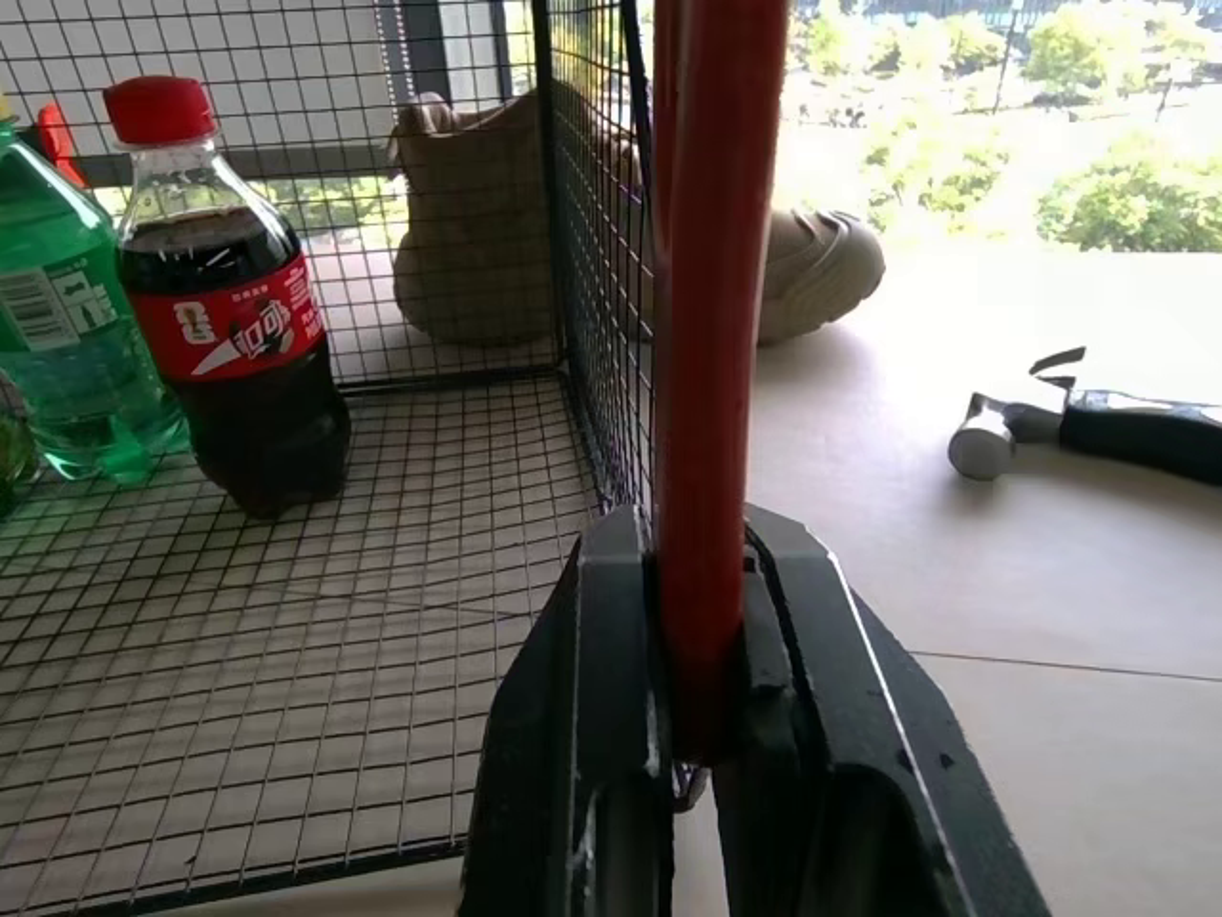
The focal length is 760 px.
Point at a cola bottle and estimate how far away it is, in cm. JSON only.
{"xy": [224, 306], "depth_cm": 25.2}
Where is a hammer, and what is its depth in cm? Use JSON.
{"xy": [1106, 430], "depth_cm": 32.1}
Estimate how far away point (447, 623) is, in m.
0.258
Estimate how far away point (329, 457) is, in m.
0.307
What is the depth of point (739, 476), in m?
0.062
